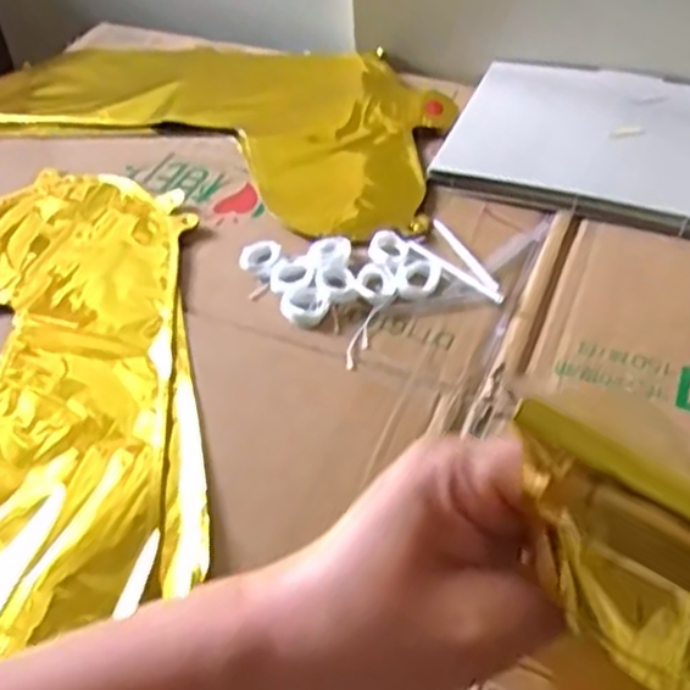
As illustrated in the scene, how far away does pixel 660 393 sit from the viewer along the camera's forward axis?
46.6cm

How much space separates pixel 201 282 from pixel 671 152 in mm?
343

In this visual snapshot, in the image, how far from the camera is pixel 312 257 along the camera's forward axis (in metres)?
0.548

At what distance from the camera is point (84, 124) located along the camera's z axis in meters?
0.696

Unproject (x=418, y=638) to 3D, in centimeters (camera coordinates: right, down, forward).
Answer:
(2.0, 7.8, 23.3)

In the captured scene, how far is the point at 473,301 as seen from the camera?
52.0 centimetres

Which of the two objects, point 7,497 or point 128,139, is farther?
point 128,139

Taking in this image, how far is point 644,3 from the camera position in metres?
0.692

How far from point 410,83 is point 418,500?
51.7 cm

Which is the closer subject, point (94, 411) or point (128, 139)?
point (94, 411)

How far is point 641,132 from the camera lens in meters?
0.632

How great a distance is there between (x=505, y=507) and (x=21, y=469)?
0.967 feet

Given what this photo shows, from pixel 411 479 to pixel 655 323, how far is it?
310mm

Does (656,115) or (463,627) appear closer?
(463,627)

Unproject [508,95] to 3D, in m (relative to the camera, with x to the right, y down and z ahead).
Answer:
(0.127, -0.193, 0.669)

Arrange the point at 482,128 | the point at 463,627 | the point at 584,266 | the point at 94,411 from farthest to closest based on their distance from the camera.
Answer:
the point at 482,128
the point at 584,266
the point at 94,411
the point at 463,627

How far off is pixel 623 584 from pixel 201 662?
0.393ft

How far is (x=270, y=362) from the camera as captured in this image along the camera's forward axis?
498 mm

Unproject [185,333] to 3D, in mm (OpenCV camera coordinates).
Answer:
(-94, -7, 513)

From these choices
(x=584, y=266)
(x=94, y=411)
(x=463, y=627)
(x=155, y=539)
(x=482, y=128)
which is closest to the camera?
(x=463, y=627)

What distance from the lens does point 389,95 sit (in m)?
0.678

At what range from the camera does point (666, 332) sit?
50.1 centimetres

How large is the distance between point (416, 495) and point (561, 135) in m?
0.458
